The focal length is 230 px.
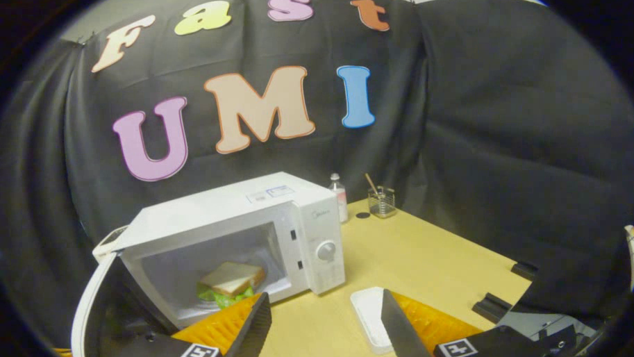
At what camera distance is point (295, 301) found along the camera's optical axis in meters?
0.406

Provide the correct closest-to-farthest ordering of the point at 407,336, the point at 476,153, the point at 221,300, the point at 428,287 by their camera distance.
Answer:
the point at 407,336 < the point at 221,300 < the point at 428,287 < the point at 476,153

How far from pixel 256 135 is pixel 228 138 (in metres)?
0.096

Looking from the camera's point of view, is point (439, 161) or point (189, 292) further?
point (439, 161)

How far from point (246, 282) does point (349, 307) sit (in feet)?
0.717

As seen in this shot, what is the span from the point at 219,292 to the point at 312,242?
223mm

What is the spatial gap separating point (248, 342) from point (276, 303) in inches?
15.62

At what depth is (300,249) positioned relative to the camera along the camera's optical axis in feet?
1.315

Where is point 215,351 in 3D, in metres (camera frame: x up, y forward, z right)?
(-0.076, 0.055, -0.042)

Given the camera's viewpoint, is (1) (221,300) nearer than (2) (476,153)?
Yes

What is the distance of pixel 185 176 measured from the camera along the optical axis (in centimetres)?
66.8

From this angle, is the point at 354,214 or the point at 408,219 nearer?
the point at 408,219

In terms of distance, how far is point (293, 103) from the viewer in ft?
2.442

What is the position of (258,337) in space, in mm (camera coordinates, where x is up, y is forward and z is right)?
(-100, 90, -34)

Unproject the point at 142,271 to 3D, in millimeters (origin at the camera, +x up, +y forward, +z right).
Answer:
(-156, 243, -286)

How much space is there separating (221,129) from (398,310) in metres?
0.742

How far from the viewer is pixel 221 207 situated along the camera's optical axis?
0.384 m

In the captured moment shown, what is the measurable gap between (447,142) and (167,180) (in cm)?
116.0

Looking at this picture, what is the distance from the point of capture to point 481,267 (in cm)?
40.3

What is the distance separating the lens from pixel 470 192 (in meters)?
0.845

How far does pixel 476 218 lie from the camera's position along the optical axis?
834 millimetres

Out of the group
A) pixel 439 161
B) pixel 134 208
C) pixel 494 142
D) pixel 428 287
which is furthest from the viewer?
pixel 439 161

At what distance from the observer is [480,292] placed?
0.323m
